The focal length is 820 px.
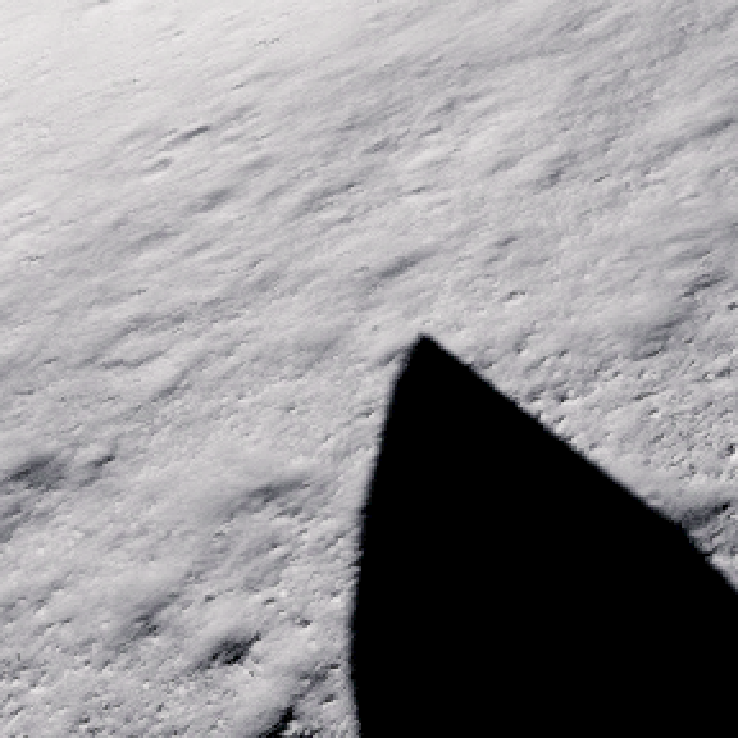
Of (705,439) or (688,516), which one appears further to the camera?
(705,439)

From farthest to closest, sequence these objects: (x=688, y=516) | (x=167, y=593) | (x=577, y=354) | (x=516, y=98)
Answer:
(x=516, y=98), (x=577, y=354), (x=167, y=593), (x=688, y=516)

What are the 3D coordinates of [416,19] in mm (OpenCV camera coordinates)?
(960, -6992, 17595)

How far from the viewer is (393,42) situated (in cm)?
1721

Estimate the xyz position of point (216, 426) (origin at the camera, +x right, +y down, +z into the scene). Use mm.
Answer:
(-1874, 752, 10042)

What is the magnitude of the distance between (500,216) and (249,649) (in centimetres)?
683

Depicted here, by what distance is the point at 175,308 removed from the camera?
1285cm

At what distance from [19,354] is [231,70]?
874 centimetres

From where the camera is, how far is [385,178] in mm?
13566

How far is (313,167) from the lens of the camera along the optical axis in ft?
48.3

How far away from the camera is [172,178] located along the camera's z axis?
1644cm

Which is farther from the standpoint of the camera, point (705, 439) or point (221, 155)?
point (221, 155)

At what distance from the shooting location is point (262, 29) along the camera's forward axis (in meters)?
19.9

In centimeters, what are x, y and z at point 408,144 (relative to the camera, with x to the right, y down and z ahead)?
(65, -363, 1409)

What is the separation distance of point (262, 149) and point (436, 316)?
733cm

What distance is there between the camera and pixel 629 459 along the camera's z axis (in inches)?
283

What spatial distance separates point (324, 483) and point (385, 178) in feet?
21.7

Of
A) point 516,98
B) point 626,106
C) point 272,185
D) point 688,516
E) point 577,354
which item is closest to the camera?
point 688,516

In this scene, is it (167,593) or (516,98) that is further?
(516,98)

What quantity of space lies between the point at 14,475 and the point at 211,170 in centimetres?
750

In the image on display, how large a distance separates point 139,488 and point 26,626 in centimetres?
200

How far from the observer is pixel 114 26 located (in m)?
22.4

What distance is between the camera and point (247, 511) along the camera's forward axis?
8.59 m
